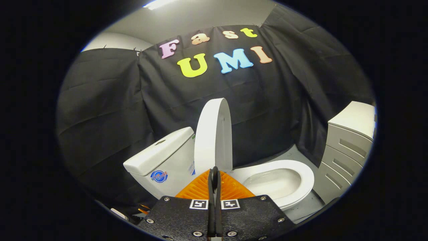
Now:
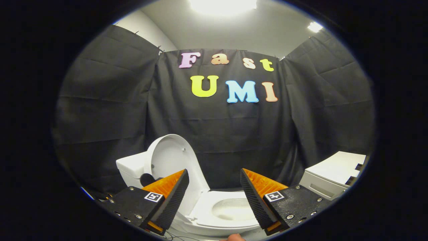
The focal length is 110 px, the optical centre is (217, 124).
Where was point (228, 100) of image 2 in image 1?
[222, 71]
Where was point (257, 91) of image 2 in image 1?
[249, 56]
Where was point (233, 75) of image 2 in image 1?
[219, 48]
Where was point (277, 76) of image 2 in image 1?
[262, 40]
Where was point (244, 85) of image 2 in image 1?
[234, 53]
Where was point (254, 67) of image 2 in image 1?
[236, 36]
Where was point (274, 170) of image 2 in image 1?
[293, 132]
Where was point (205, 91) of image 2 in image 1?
[197, 70]
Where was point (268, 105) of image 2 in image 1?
[264, 67]
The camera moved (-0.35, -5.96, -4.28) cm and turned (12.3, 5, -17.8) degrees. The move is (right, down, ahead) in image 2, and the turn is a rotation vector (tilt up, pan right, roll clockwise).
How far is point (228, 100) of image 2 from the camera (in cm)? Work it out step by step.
In image 1: (222, 71)
Lens distortion: too large to triangulate
Depth ≈ 119.6 cm
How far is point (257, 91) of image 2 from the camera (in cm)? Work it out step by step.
In image 1: (249, 56)
Lens distortion: too large to triangulate
Depth ≈ 123.9 cm
